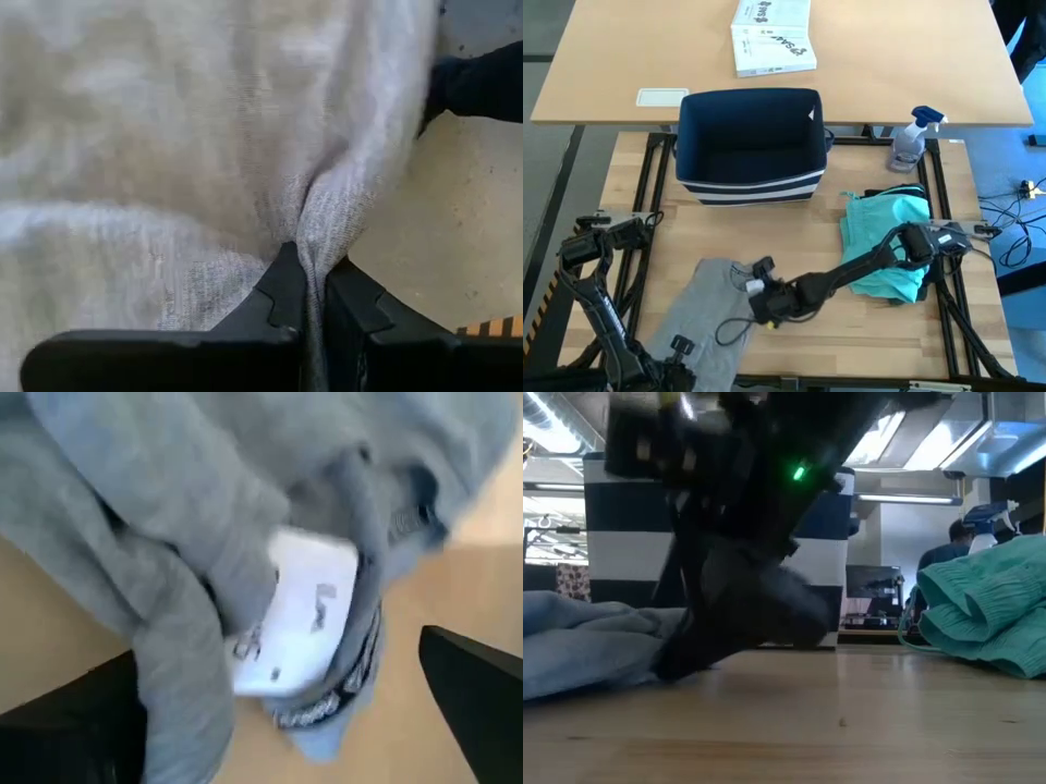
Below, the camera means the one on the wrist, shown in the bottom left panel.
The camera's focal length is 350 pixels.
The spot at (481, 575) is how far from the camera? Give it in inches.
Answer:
8.7 inches
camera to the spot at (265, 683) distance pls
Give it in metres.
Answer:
0.104 metres
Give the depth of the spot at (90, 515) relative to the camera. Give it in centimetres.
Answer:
7.6 centimetres
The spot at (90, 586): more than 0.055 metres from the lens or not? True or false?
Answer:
true
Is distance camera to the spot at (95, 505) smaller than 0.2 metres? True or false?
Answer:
true
